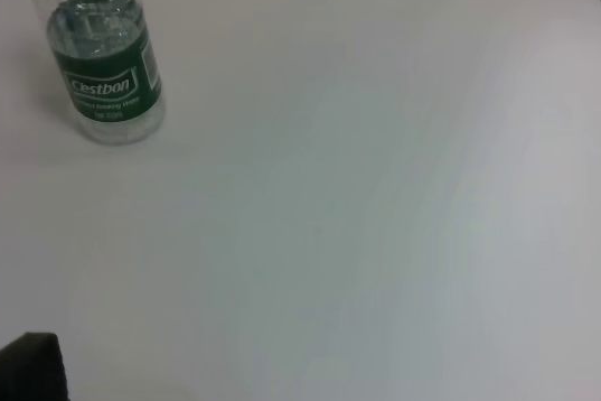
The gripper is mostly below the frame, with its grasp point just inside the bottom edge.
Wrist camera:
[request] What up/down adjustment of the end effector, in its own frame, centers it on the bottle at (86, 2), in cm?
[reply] up 3.9
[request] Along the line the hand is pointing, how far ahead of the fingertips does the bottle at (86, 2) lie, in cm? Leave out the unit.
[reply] 28.2
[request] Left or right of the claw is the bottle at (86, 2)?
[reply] left
